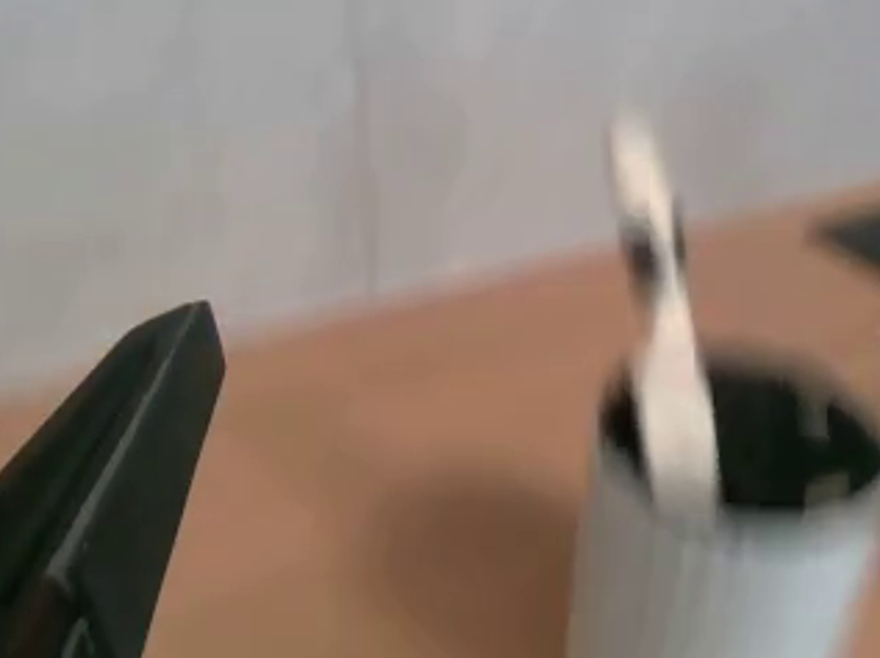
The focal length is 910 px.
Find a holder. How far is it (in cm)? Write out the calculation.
Position in the image: (731, 595)
Edge pixels: (579, 547), (858, 597)
Size in pixels = √((858 - 579)² + (597 - 547)²) = 283 px
True size ≈ 13.5 cm
Depth = focal length · true size / size in pixels = 910 · 13.5 / 283 = 43.4 cm
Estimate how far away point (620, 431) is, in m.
0.431
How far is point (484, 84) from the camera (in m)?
0.847
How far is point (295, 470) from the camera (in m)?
0.677
